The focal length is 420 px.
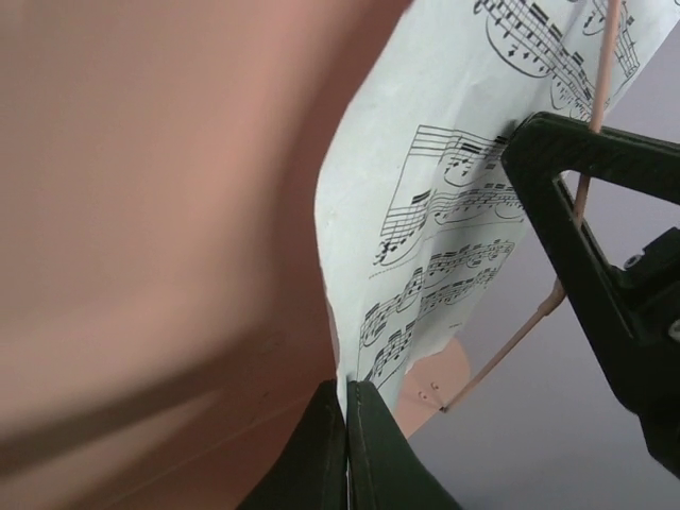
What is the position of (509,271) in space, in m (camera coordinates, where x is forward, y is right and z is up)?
(0.580, 0.235, -0.021)

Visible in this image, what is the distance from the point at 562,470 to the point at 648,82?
525 mm

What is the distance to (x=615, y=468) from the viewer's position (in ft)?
1.86

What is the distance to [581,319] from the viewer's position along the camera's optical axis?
11.4cm

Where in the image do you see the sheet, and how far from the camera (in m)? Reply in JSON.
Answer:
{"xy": [446, 159], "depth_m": 0.102}

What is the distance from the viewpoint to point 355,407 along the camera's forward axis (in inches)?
3.01

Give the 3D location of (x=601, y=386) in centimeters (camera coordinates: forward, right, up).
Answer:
(55.2, 35.0, -17.5)

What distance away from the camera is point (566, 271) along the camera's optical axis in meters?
0.11

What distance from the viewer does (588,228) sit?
0.12 meters

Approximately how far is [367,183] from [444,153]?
0.03 m

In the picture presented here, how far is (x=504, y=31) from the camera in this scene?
0.284ft

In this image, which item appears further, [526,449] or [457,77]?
[526,449]

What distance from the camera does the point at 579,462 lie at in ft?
1.93

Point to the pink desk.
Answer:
(160, 213)

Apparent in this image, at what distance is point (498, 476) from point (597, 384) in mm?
225

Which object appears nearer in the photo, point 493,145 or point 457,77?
point 457,77

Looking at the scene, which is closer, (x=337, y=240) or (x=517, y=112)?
(x=337, y=240)

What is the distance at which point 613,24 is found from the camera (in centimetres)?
10.1
